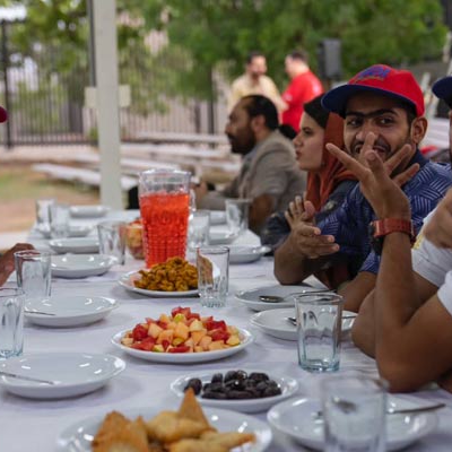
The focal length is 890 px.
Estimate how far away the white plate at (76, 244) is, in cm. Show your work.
Opposite edges: (48, 245), (99, 245)
Actual size ≈ 19.7 cm
Apparent size = 99 − 48 = 51 px
Depth = focal length × actual size ÷ apparent size = 890 × 19.7 ÷ 51 = 343.8 cm
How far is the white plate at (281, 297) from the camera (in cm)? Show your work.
Opposite edges: (237, 299), (317, 289)
Actual size ≈ 22.4 cm
Apparent size = √((317 − 237)² + (299 − 289)²) = 81 px
Depth = focal length × actual size ÷ apparent size = 890 × 22.4 ÷ 81 = 246.1 cm
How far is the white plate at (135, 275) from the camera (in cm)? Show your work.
Opposite edges: (124, 274), (196, 296)
Actual size ≈ 21.8 cm
Apparent size = √((196 − 124)² + (296 − 274)²) = 75 px
Depth = focal length × actual size ÷ apparent size = 890 × 21.8 ÷ 75 = 258.7 cm
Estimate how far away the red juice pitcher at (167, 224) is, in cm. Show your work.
Opposite edges: (162, 169), (162, 263)
Actual size ≈ 32.2 cm
Apparent size = 263 − 169 = 94 px
Depth = focal length × actual size ÷ apparent size = 890 × 32.2 ÷ 94 = 304.9 cm
